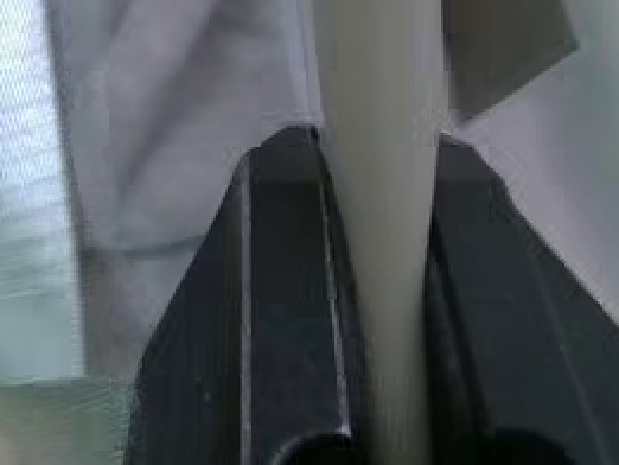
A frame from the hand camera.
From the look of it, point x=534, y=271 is 6.7 cm from the camera.
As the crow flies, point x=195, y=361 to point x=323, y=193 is 1.7 cm.
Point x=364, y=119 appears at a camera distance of 7.0 cm.
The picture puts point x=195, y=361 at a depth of 6.2 cm.
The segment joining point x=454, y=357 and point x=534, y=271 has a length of 0.9 cm.
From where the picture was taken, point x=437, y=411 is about 6.5 cm away.
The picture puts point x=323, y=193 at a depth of 7.1 cm.
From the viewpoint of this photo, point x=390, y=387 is 6.8 cm away.
